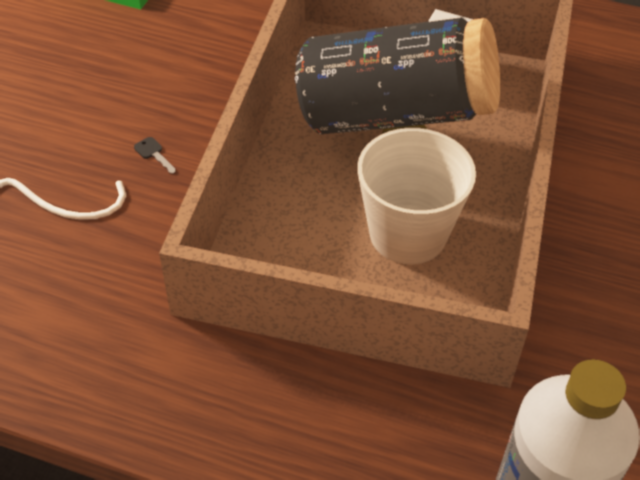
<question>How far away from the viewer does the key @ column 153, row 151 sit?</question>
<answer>853 millimeters</answer>
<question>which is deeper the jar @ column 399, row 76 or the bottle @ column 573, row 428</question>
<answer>The jar</answer>
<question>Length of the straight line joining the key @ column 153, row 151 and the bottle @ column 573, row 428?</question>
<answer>461 millimeters</answer>
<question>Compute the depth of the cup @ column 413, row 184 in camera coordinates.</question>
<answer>797 millimeters</answer>
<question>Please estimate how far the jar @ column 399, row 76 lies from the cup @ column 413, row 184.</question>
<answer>92 millimeters</answer>
